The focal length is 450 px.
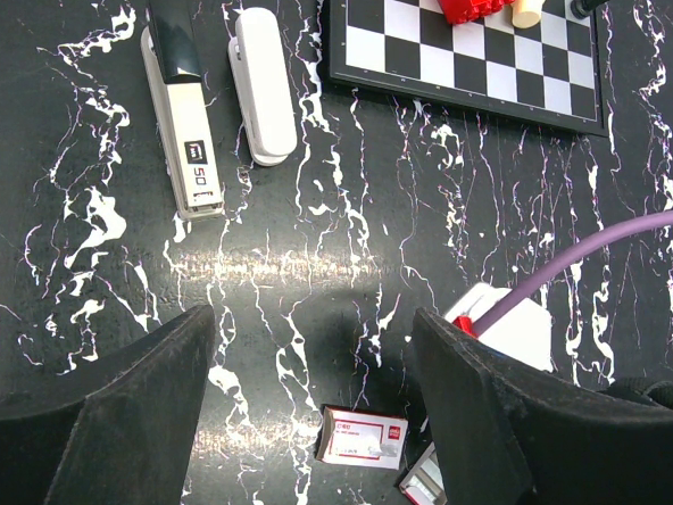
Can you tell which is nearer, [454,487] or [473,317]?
[454,487]

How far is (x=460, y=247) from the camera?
1.366ft

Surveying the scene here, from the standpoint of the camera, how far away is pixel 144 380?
8.7 centimetres

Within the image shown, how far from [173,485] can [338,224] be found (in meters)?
0.282

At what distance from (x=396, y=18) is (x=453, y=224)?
19.0 centimetres

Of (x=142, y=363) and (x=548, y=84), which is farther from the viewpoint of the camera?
(x=548, y=84)

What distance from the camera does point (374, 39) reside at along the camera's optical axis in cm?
38.7

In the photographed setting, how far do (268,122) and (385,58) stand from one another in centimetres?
13.3

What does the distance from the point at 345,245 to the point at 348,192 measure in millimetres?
45

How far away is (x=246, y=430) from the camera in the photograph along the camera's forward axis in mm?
322

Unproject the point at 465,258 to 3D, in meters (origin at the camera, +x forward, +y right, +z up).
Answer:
(0.416, 0.119, -0.006)

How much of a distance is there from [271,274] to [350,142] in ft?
0.444

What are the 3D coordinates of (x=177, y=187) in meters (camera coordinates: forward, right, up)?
(0.317, -0.114, 0.047)

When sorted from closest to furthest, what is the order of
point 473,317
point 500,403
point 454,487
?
point 500,403 → point 454,487 → point 473,317

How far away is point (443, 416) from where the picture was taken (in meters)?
0.112

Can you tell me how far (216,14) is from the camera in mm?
358

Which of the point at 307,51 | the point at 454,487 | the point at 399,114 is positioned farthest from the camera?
the point at 399,114

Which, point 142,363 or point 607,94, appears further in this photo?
point 607,94

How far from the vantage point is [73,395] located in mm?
72

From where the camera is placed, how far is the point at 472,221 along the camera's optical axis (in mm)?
425

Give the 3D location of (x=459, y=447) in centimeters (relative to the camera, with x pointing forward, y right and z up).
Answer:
(10.0, 2.8, -4.4)

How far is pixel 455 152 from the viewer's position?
0.429 metres

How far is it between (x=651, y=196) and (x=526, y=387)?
0.561m
